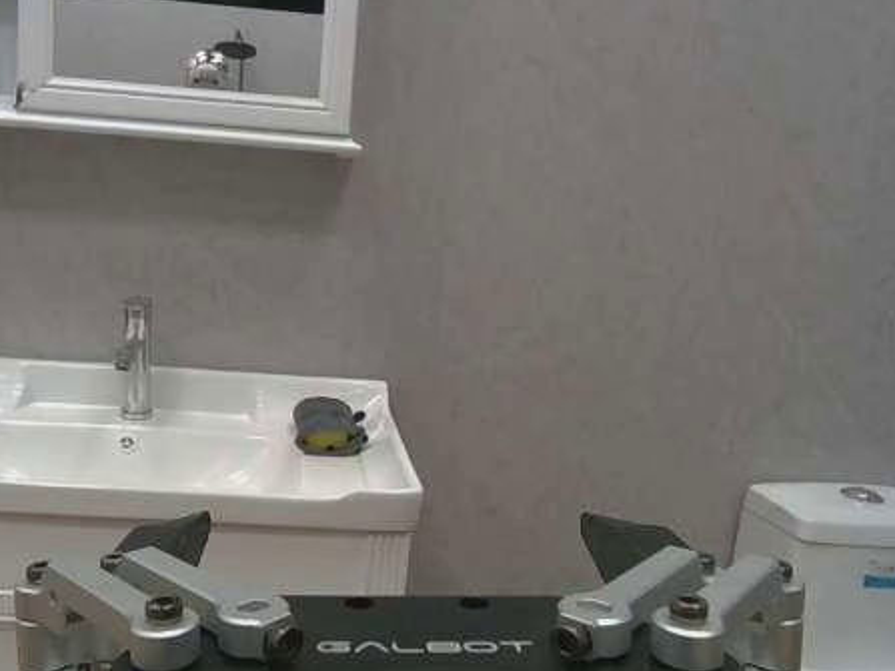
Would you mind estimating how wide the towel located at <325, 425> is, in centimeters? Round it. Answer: 10 centimeters, roughly.
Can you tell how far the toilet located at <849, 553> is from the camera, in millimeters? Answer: Around 1271 millimeters.
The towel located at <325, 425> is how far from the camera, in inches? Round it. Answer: About 45 inches from the camera.
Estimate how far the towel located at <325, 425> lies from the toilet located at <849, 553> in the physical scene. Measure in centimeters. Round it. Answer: Around 89 centimeters, point to point.
